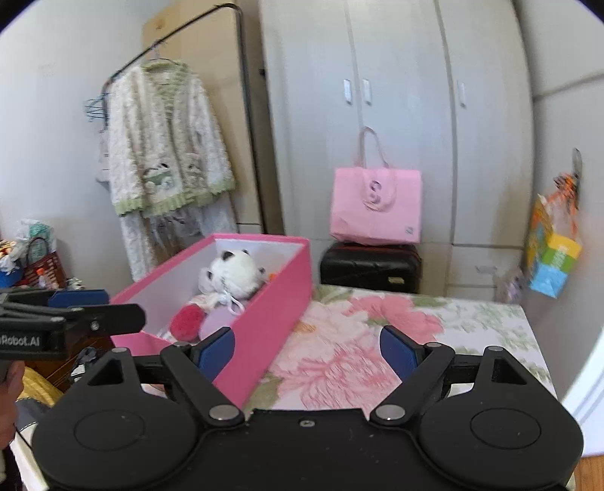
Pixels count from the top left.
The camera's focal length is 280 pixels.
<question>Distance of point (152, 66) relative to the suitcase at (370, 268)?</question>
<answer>Approximately 45.6 inches</answer>
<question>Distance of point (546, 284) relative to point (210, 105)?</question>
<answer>Approximately 59.3 inches</answer>
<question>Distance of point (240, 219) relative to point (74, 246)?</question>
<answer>Approximately 37.4 inches</answer>
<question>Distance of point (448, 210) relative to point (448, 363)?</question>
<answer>Approximately 41.6 inches</answer>
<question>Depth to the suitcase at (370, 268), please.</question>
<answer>Approximately 36.5 inches</answer>
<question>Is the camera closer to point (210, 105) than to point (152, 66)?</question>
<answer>No</answer>
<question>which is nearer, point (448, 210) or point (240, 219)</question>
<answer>Point (448, 210)</answer>
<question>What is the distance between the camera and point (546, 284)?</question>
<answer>Approximately 23.3 inches</answer>
